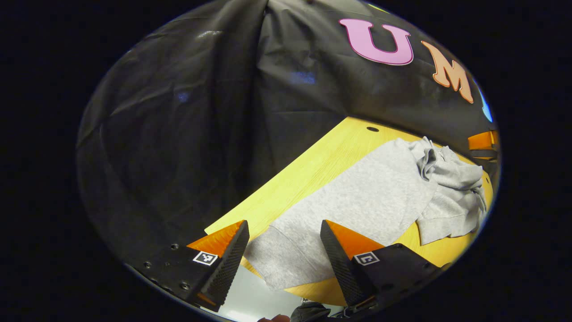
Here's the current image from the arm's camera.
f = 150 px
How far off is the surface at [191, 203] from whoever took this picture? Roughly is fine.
approximately 40 cm
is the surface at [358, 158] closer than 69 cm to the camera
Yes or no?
yes
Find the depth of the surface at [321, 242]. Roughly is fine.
approximately 14 cm
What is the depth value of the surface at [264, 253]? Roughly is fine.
approximately 13 cm
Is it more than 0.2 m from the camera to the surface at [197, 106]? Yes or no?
yes
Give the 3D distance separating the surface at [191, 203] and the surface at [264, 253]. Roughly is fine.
approximately 41 cm
